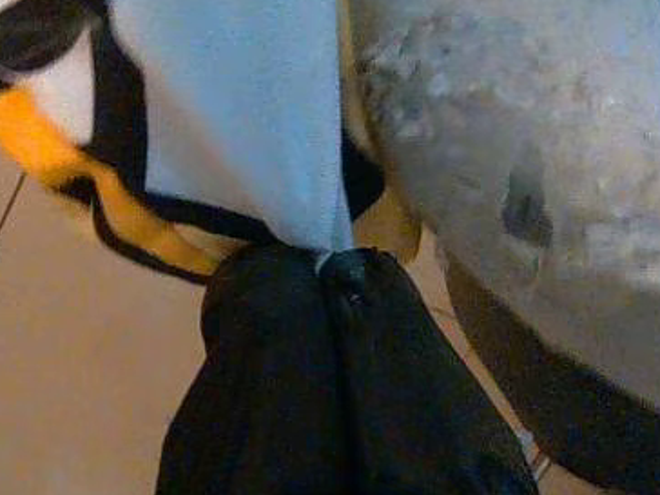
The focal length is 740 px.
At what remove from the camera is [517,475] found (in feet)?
0.214

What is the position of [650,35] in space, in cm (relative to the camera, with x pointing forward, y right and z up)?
(10.9, 4.6, 3.1)

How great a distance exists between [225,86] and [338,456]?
0.041 metres

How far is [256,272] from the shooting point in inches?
3.23

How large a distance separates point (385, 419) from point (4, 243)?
67.2cm

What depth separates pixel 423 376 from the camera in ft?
0.227

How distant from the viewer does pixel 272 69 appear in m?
0.081

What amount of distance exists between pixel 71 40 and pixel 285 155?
1.10 inches

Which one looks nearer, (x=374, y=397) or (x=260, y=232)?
(x=374, y=397)

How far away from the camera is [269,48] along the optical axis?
0.080 meters

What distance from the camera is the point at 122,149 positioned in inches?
3.44

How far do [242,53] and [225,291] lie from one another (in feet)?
0.086

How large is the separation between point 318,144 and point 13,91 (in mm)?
39

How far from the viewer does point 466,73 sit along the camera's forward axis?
0.105 meters

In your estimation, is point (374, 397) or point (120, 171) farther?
point (120, 171)

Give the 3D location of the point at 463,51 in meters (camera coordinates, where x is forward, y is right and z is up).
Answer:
(0.106, 0.019, 0.028)

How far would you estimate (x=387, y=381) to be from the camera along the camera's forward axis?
0.069 meters

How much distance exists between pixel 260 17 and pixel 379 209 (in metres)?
0.039

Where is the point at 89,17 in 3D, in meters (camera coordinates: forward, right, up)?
(0.079, -0.027, 0.026)

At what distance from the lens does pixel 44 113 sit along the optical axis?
0.088 meters
